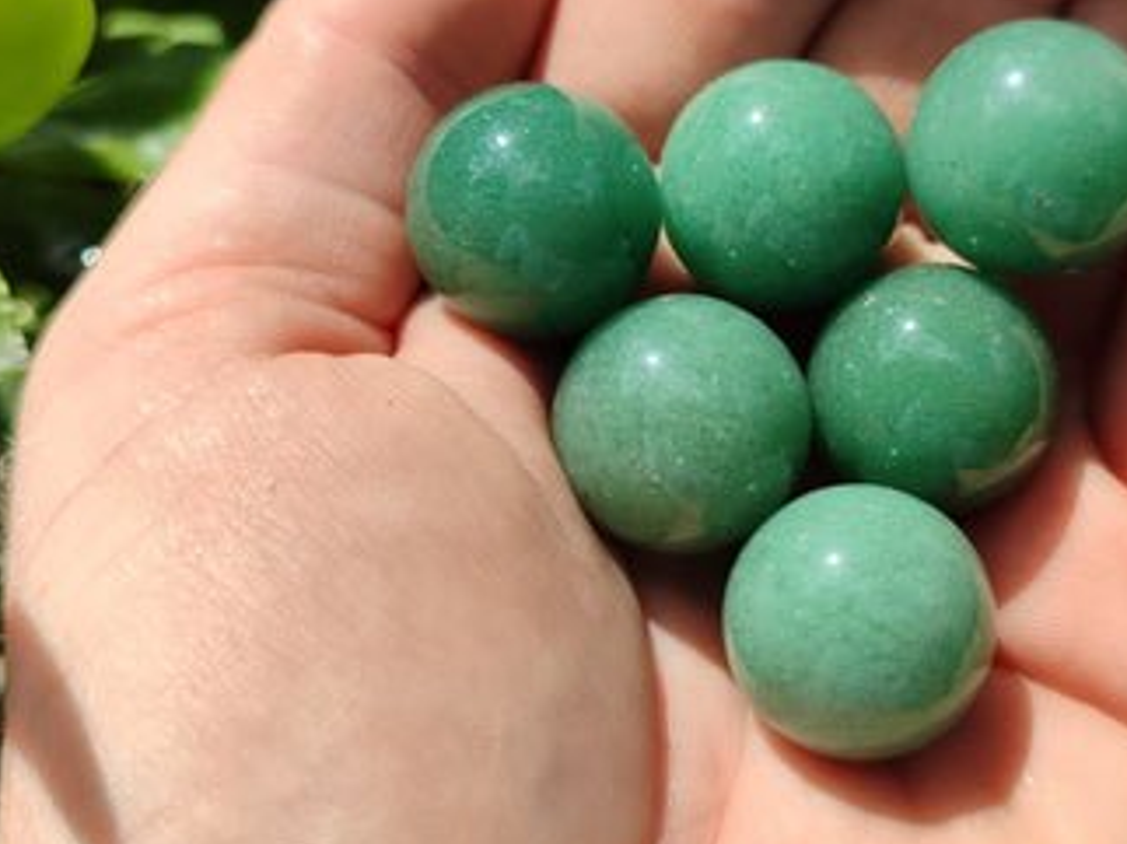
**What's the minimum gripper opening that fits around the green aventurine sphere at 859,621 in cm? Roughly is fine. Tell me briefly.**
2cm, roughly.

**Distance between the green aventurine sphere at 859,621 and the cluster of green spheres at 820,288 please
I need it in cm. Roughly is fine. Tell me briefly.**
About 4cm.

